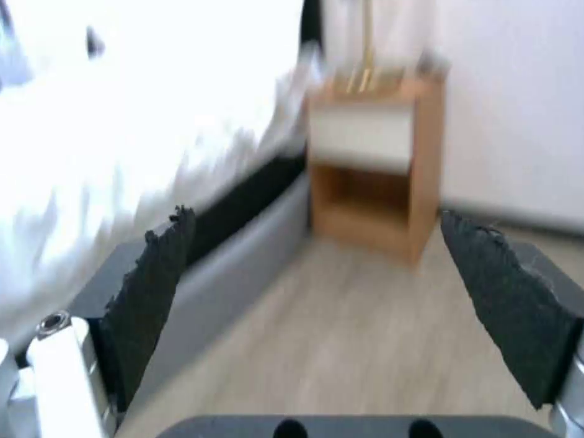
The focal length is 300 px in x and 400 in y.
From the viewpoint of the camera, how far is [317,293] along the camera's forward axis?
985mm

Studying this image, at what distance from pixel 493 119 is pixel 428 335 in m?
0.613

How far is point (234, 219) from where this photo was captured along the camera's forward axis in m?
0.916

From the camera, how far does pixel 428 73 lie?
3.321 ft

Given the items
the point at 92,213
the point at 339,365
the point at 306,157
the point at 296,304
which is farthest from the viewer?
the point at 306,157

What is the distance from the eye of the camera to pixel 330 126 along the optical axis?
1008 mm

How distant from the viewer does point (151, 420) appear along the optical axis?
73.2 cm

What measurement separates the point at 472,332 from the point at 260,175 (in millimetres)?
699

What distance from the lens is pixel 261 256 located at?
979 millimetres

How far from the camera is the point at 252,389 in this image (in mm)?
758

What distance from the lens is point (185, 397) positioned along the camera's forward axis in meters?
0.768

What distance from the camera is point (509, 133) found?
38.83 inches

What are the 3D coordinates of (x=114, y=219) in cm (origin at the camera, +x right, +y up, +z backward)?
(-36.8, -0.2, -62.5)

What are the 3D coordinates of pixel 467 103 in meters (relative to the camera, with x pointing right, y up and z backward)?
(0.609, 0.301, -1.034)

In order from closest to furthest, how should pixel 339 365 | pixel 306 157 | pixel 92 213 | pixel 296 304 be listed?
1. pixel 92 213
2. pixel 339 365
3. pixel 296 304
4. pixel 306 157

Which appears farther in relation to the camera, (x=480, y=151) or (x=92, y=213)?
(x=480, y=151)

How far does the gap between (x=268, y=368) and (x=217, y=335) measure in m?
0.188

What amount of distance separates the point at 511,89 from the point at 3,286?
1320mm

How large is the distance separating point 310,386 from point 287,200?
504mm

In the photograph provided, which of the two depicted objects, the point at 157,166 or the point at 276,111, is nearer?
the point at 157,166

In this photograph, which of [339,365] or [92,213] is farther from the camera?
[339,365]

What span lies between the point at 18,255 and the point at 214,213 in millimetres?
428

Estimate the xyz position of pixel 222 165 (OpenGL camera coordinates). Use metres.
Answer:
(-0.194, 0.112, -0.842)
